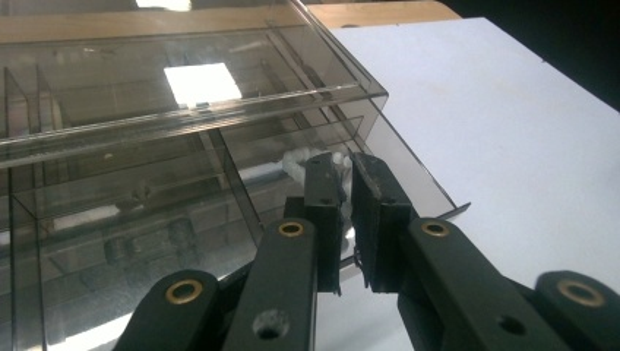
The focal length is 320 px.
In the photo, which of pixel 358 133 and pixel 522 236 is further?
pixel 522 236

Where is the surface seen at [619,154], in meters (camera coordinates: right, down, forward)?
(0.361, -0.024, 0.365)

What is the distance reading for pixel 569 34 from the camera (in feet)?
2.773

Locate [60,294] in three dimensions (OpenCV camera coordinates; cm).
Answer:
(-12.8, 6.2, 16.2)

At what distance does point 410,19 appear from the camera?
518 mm

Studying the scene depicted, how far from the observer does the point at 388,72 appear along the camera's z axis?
368 millimetres

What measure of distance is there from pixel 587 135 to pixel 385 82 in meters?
0.254

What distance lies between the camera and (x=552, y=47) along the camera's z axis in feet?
2.909

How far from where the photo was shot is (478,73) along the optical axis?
40.8 cm

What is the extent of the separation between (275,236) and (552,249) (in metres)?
0.283

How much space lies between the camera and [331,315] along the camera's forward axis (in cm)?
18.5

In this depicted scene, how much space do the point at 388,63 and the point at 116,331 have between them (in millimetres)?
362

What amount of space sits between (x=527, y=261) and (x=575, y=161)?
175 millimetres

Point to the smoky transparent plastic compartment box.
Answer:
[183,146]

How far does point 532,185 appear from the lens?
0.301 m

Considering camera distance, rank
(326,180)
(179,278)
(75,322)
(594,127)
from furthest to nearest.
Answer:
1. (594,127)
2. (75,322)
3. (326,180)
4. (179,278)

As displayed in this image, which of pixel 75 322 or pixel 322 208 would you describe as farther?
pixel 75 322

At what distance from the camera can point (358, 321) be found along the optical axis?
186 mm
